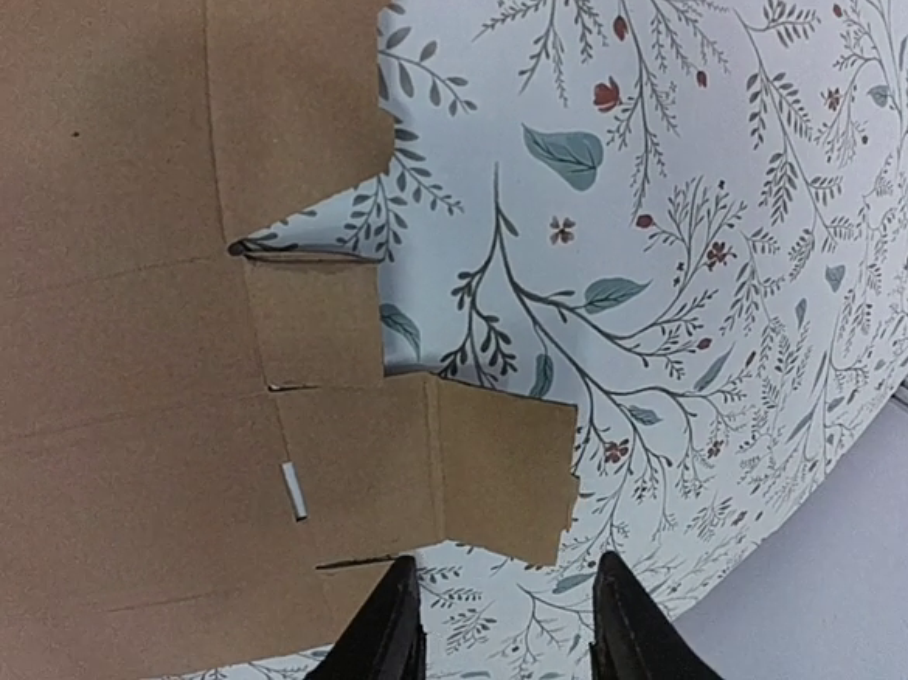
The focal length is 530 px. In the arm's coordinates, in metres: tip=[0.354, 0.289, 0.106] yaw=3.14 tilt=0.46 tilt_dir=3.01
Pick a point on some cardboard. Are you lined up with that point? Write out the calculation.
Cardboard: at (188, 75)
Going straight down, the gripper lands at: (375, 352)
Gap right in the image ≈ -0.040 m
Gap up in the image ≈ 0.092 m
Image right, in the arm's axes = (cos(yaw), sin(yaw)) = (cos(3.14), sin(3.14)) = (-1.000, 0.002)
Image up, in the arm's axes = (-sin(yaw), cos(yaw)) = (-0.002, -1.000)
Move = gap right × image right + gap up × image up = -0.040 × (-1.000, 0.002) + 0.092 × (-0.002, -1.000) = (0.040, -0.092) m
Target = tip + move = (0.354, 0.289) + (0.040, -0.092) = (0.394, 0.197) m
Distance to move = √(0.040² + (-0.092)²) = 0.100 m
Lined up (within 0.02 m)? 0.100 ≥ 0.02, so no
